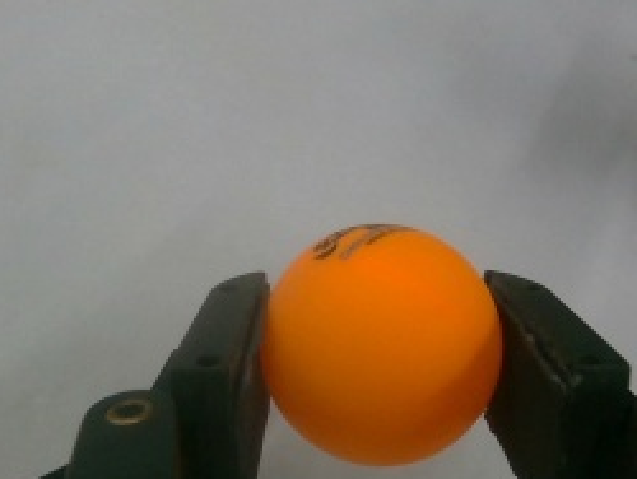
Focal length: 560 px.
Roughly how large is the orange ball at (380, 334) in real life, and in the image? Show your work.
Physical size ≈ 3.4 cm
Edge pixels: (380, 225), (380, 464)
Apparent size = 464 - 225 = 239 px
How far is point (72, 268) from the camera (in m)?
0.153
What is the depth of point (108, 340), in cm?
14.6
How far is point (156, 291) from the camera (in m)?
0.157
